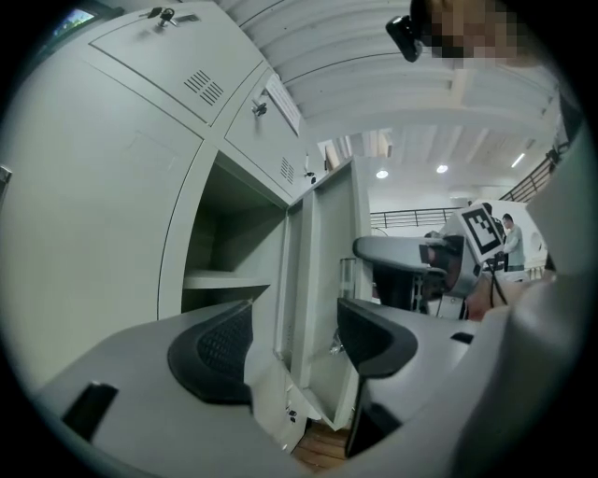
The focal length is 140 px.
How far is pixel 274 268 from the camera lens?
0.391 metres

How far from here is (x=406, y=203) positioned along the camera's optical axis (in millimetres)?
5239

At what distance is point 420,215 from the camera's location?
4932mm

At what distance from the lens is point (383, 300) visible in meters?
0.169

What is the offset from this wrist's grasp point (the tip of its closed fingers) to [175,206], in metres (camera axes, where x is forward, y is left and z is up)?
(0.031, 0.161, 0.090)

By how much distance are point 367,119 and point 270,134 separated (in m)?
1.431

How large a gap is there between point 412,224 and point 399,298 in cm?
696.1

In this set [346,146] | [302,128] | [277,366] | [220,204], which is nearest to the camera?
[277,366]

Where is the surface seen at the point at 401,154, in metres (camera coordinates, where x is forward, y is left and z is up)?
(3.924, -3.666, 2.906)

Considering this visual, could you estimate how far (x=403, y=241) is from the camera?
118 mm

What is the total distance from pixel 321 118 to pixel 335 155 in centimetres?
346.7

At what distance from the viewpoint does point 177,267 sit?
14.1 cm

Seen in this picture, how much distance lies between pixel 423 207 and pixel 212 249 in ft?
22.897

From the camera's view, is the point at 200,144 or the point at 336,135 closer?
the point at 200,144

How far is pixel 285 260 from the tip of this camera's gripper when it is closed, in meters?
0.263

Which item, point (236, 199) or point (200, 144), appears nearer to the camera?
point (200, 144)

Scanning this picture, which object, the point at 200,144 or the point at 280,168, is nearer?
the point at 200,144

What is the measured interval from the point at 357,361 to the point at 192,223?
221mm

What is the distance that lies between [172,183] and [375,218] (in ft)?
23.083

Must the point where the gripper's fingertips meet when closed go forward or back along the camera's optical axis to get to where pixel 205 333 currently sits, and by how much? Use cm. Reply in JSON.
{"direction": "back", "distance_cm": 6.5}

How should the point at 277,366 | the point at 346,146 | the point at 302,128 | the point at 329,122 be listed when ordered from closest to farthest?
1. the point at 277,366
2. the point at 302,128
3. the point at 329,122
4. the point at 346,146

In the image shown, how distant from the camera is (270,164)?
321 mm

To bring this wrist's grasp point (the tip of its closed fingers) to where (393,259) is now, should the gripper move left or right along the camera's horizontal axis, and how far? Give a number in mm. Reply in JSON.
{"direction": "right", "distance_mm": 84}

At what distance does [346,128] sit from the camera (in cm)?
126.0

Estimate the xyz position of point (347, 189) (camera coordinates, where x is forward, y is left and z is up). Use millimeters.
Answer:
(181, -67, 63)

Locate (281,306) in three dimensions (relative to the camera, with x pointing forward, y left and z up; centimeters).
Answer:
(34.4, 4.2, -18.5)

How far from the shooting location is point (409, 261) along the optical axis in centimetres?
11.1
